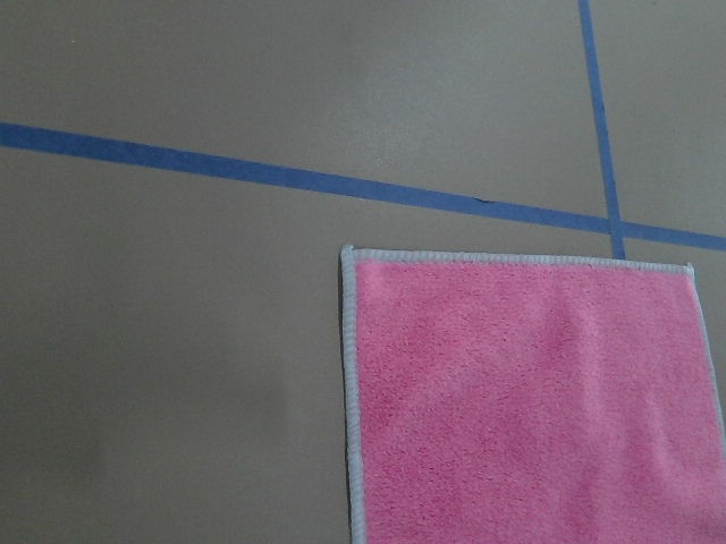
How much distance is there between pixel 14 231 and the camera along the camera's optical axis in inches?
7.98

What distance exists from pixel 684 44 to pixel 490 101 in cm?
19.7

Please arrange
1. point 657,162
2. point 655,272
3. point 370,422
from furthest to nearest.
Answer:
point 657,162, point 655,272, point 370,422

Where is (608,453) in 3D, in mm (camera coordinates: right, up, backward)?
(132, -97, -282)

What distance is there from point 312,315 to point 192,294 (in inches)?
2.10

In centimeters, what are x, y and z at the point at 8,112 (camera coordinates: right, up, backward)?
(-14.2, 6.5, -21.0)

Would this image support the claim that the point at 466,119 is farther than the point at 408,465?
Yes

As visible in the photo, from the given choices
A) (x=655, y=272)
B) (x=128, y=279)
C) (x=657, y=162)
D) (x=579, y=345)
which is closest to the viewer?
(x=128, y=279)

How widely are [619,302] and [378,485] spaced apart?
178mm

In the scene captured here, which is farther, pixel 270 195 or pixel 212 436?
pixel 270 195

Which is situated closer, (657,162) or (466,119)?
(466,119)

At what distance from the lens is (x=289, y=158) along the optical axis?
0.827 ft

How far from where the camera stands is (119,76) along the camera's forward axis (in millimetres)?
230

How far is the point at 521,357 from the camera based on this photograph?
27.5cm

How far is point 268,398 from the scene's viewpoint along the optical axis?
0.226m

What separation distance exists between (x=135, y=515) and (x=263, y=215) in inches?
5.20

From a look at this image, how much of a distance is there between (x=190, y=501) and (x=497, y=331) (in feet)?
0.535

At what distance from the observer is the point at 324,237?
0.822 ft

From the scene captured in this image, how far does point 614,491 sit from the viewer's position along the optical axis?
10.99 inches

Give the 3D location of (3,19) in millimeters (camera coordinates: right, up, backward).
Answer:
(-149, 106, -216)

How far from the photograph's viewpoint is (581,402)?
0.281m

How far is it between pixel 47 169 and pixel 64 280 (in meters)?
0.046

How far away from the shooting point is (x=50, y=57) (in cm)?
22.0
